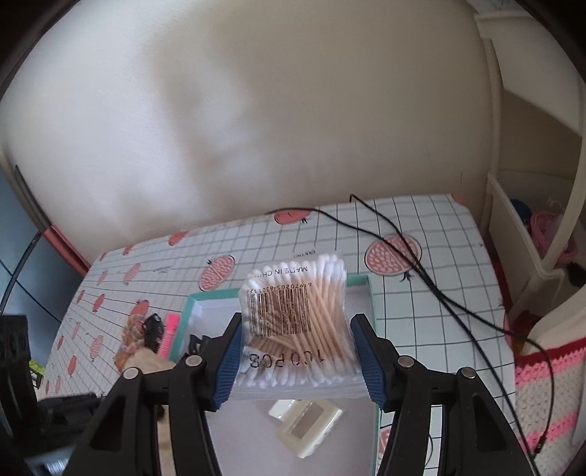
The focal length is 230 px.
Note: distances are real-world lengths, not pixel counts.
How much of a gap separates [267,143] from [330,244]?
21.2 centimetres

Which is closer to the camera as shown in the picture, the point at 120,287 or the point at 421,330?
the point at 421,330

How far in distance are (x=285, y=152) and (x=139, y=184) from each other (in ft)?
1.361

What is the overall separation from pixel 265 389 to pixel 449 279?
20.8 centimetres

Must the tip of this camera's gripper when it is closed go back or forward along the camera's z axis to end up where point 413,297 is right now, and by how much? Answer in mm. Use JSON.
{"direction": "forward", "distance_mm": 73}

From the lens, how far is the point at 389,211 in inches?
11.29

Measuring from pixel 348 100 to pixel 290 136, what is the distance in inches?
4.43

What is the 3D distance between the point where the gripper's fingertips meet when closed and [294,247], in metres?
0.187

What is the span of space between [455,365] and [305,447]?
14.1 cm

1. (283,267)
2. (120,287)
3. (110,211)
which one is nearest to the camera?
(283,267)

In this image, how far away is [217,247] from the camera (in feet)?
1.241

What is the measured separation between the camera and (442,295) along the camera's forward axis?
0.615 ft

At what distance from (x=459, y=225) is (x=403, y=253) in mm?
93

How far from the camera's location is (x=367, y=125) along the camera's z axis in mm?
288

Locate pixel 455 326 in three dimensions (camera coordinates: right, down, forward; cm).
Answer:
(14.8, 6.4, 16.5)

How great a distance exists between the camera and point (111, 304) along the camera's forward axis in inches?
16.14

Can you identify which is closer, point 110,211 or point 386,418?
point 386,418

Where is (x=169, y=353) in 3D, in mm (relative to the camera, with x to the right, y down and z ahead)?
(-157, 119, 230)

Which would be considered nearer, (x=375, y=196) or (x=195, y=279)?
(x=195, y=279)

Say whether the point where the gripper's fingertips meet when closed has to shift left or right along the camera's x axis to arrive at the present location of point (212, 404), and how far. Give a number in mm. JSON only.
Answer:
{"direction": "left", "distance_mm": 29}

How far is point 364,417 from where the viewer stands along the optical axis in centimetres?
14.5

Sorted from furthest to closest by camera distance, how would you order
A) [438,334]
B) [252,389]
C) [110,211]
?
[110,211] > [438,334] > [252,389]

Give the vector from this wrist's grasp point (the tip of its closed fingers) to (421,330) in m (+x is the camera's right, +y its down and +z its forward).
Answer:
(0.115, 0.031, 0.049)

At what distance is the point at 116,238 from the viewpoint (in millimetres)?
705

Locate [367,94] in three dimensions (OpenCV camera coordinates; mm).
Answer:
(103, -235, 249)

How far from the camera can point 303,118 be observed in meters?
0.303

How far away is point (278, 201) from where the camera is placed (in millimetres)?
441
